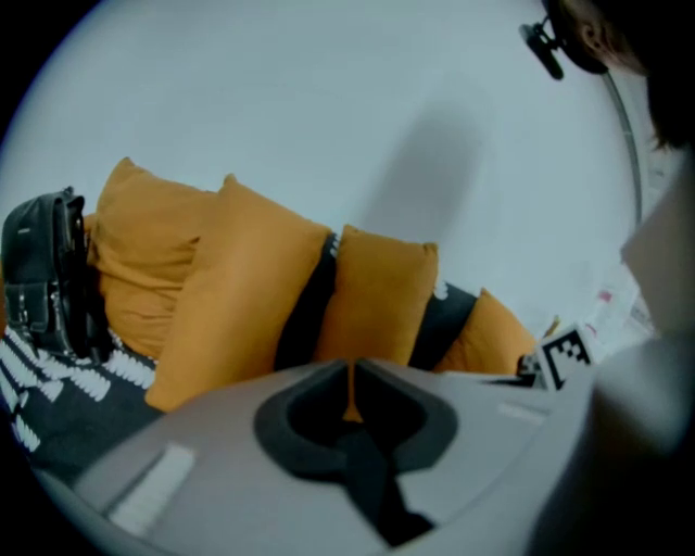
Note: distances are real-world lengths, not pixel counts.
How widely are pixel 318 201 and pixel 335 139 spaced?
0.454ft

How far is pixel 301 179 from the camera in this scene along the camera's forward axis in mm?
312

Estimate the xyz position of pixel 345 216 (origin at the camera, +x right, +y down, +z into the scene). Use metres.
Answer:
(-0.008, -0.140, 0.350)

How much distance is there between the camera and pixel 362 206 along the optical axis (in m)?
0.34

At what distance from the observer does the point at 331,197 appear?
0.33 m

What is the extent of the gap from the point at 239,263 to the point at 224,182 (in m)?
0.13

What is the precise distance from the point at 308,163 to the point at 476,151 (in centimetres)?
40.3

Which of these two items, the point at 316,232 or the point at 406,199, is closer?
the point at 316,232

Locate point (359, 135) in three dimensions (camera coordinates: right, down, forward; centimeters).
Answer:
(2.2, -30.2, 27.6)

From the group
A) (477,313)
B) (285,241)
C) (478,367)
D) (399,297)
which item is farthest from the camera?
(477,313)

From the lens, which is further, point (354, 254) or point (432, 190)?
point (432, 190)

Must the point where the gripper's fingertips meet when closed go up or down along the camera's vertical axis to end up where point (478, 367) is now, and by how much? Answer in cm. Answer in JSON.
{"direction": "down", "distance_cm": 14.3}

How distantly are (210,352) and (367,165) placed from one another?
1.359 feet

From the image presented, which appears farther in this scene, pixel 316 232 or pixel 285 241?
pixel 316 232

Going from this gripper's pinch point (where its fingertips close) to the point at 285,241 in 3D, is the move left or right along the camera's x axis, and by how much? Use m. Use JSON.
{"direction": "left", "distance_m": 0.094}

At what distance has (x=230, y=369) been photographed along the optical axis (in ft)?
0.52

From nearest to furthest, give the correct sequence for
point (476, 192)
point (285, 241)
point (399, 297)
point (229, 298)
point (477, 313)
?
point (229, 298) < point (285, 241) < point (399, 297) < point (476, 192) < point (477, 313)

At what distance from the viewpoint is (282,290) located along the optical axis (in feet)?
0.69

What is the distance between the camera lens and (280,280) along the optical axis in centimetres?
20.4

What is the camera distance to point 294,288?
231 millimetres

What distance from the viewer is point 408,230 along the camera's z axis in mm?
367

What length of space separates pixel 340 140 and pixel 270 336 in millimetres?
385

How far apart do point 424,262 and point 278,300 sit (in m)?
0.22

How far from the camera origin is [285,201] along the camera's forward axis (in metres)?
0.33

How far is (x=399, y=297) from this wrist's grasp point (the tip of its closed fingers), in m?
0.14

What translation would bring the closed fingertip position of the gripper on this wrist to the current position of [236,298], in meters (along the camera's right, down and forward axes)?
(-0.138, -0.032, 0.055)

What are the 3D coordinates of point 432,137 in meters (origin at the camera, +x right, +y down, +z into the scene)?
(0.186, -0.318, 0.273)
